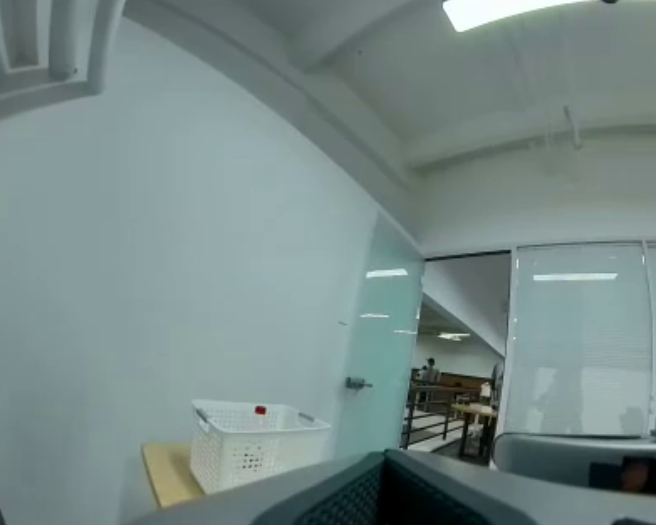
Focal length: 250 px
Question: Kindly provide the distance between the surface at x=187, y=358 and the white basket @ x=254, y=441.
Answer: 0.76 m.

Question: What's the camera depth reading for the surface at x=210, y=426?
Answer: 0.49 m.

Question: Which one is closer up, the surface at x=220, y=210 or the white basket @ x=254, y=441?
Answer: The white basket @ x=254, y=441.

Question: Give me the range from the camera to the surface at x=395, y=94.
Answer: 2.17 m.

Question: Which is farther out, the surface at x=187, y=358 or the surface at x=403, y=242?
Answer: The surface at x=403, y=242.

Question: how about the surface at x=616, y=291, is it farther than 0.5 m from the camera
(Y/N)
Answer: Y.

